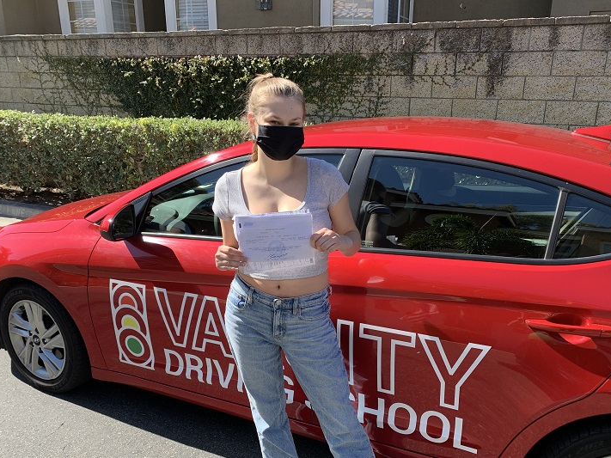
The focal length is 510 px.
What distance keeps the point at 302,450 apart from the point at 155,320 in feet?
3.25

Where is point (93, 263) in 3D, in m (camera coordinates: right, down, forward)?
(-1.12, 0.18, 2.69)

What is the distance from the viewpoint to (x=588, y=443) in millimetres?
1714

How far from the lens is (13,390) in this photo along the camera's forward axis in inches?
123

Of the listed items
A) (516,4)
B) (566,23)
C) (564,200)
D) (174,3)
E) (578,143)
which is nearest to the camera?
(564,200)

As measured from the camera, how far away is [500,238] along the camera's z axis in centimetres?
197

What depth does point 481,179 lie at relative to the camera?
2.00 metres

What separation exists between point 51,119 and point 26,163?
0.76 meters

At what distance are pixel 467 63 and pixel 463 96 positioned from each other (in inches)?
16.9

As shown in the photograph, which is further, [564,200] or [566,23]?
[566,23]

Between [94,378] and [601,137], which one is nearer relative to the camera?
[601,137]

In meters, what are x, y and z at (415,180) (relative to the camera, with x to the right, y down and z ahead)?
(0.46, -0.21, 2.15)

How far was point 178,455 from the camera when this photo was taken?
2.57m

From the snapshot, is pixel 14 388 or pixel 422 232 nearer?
pixel 422 232

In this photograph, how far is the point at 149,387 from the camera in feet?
8.88

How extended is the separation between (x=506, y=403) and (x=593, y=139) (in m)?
1.30

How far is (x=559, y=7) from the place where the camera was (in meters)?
8.64

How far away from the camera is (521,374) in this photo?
1.78 m

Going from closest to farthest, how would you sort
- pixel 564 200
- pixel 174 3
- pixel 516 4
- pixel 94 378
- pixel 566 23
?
pixel 564 200 < pixel 94 378 < pixel 566 23 < pixel 516 4 < pixel 174 3

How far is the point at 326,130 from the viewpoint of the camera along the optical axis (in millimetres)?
2476

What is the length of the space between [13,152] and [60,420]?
5560 millimetres

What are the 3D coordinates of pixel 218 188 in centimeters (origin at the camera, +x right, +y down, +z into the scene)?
(-33, -15, 193)

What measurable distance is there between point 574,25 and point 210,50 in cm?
531
